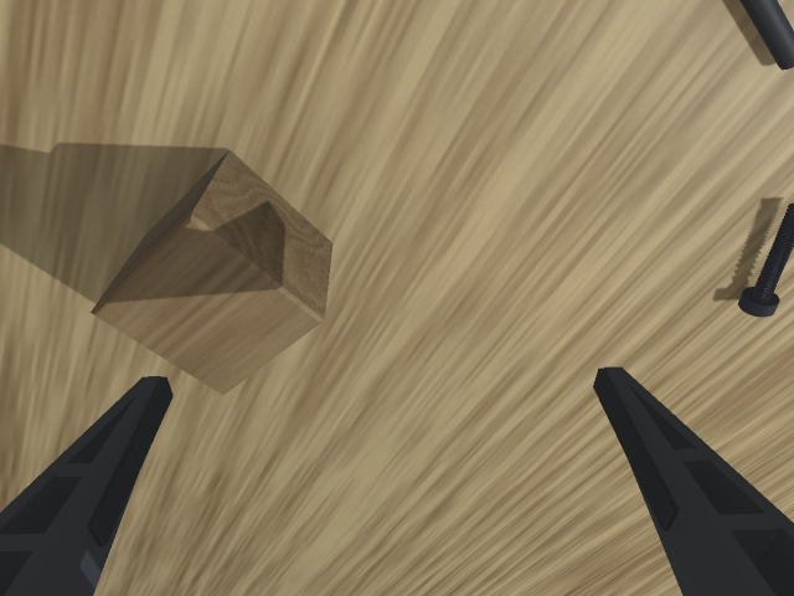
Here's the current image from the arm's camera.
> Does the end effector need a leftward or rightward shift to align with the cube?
left
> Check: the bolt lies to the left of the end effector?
no
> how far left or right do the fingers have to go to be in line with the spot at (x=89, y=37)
left 7.3 cm
